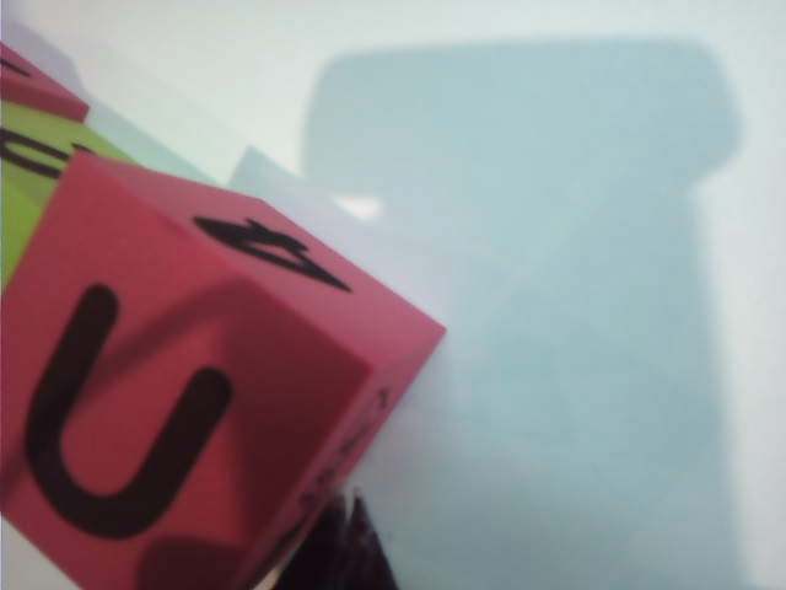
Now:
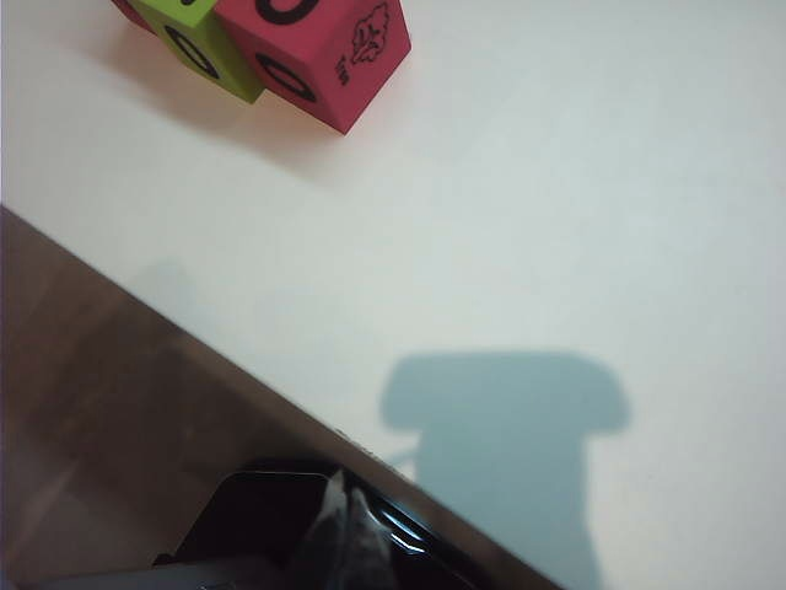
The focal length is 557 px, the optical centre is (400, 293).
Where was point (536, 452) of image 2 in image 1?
out of view
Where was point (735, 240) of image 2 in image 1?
out of view
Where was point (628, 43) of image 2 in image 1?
out of view
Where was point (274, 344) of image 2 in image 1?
out of view
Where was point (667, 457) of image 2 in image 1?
out of view
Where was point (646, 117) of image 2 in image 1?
out of view
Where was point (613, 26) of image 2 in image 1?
out of view
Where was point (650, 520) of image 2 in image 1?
out of view
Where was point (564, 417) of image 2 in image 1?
out of view
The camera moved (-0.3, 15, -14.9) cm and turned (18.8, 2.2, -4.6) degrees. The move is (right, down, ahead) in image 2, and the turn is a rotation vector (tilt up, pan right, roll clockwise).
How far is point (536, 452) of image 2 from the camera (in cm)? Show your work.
Same point in image 1: out of view, so can't triangulate
Depth by eye ≈ 19.6 cm
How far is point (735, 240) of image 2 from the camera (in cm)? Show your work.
Same point in image 1: out of view, so can't triangulate
Depth by eye ≈ 20.2 cm
